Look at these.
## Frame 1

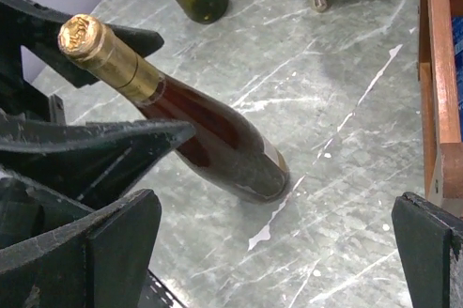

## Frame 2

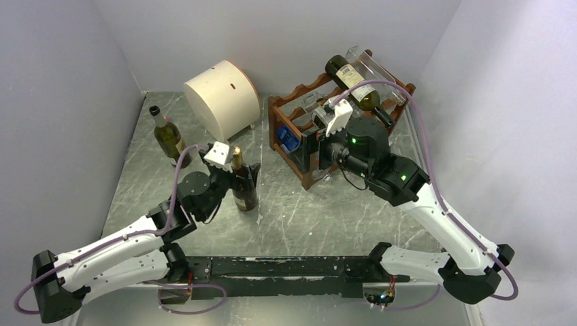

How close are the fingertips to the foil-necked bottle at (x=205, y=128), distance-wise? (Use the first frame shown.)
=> around 191 millimeters
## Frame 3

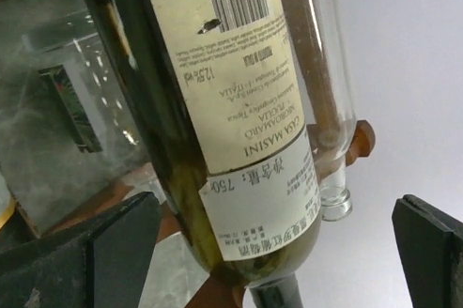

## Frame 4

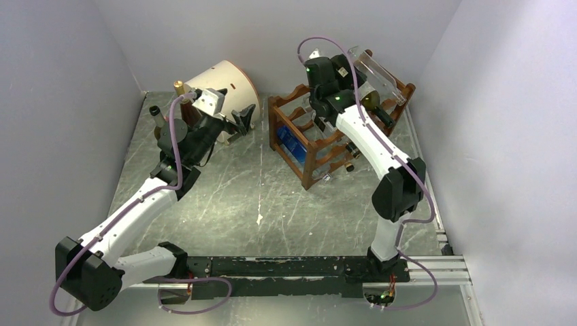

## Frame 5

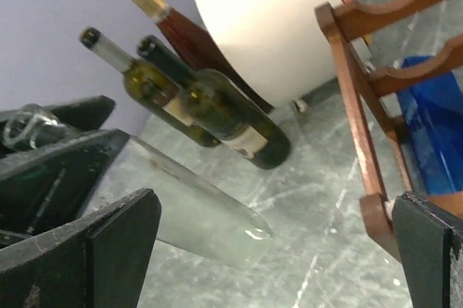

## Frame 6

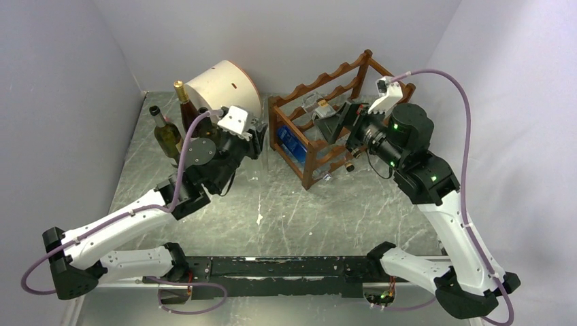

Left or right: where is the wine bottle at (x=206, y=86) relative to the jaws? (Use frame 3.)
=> left
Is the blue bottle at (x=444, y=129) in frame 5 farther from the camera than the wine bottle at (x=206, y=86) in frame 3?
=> yep
